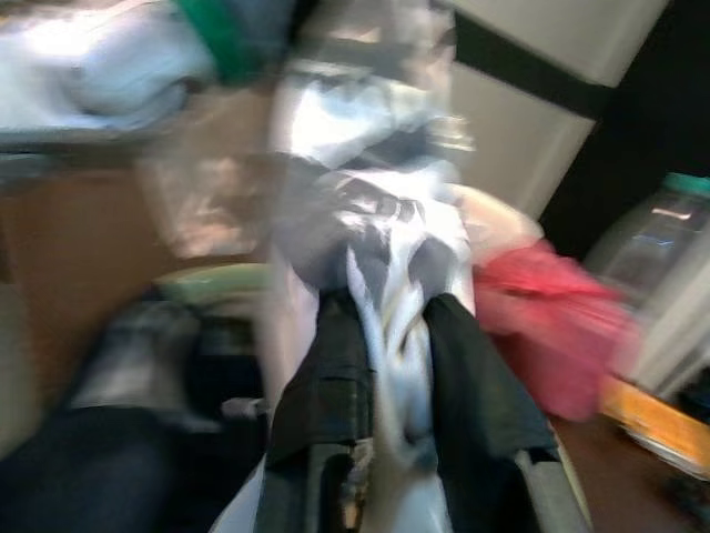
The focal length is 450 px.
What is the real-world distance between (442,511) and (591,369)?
1.302 feet

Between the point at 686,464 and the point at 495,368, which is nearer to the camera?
the point at 495,368

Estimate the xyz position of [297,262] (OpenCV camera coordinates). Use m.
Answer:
(-0.012, 0.001, 0.097)

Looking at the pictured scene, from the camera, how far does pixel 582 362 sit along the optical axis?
0.414 m

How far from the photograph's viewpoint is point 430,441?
0.249 feet

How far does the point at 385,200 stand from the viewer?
10.6cm

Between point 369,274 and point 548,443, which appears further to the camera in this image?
point 369,274

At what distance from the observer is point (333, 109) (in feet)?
0.428

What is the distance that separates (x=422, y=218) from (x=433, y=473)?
0.168 ft

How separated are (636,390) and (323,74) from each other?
1.865 ft

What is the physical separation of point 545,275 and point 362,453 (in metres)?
0.429

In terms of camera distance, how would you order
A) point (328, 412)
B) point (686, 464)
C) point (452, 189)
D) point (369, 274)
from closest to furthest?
1. point (328, 412)
2. point (369, 274)
3. point (452, 189)
4. point (686, 464)

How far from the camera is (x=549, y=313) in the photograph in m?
0.428

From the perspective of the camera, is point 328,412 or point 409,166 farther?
point 409,166

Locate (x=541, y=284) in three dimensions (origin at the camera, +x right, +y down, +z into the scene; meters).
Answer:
(0.183, 0.024, 0.442)

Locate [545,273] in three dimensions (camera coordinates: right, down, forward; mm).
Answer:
(190, 13, 449)

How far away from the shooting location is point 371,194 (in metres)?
0.108

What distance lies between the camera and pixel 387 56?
5.44 inches

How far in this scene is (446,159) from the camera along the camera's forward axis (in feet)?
0.407

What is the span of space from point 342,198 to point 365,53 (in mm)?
58

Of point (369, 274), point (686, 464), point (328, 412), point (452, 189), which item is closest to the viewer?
point (328, 412)

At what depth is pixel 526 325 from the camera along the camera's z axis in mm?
430

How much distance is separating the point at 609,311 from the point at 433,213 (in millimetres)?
385
